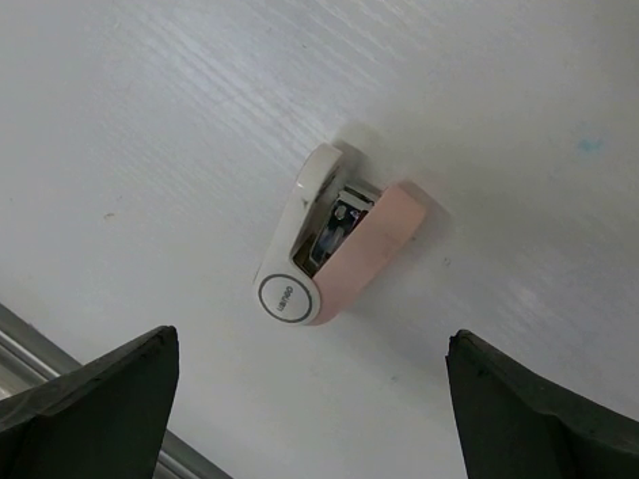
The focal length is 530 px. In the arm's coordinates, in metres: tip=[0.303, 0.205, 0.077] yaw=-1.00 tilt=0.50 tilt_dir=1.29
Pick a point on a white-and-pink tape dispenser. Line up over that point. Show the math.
White-and-pink tape dispenser: at (334, 255)
Where the gripper would land: (355, 274)
Error right in the picture ≈ -0.008 m
Error up in the picture ≈ 0.006 m
Picture right, in the arm's axes = (cos(yaw), sin(yaw)) = (cos(-1.00), sin(-1.00)) = (0.540, -0.841)
Picture up, in the arm's axes = (-sin(yaw), cos(yaw)) = (0.841, 0.540)
Move = error right × picture right + error up × picture up = -0.008 × (0.540, -0.841) + 0.006 × (0.841, 0.540) = (0.001, 0.010) m
Target = tip + move = (0.303, 0.205) + (0.001, 0.010) = (0.304, 0.215) m
Distance to move = √(0.001² + 0.010²) = 0.010 m
Lined up before the move (within 0.02 m)? 0.010 < 0.02, so yes
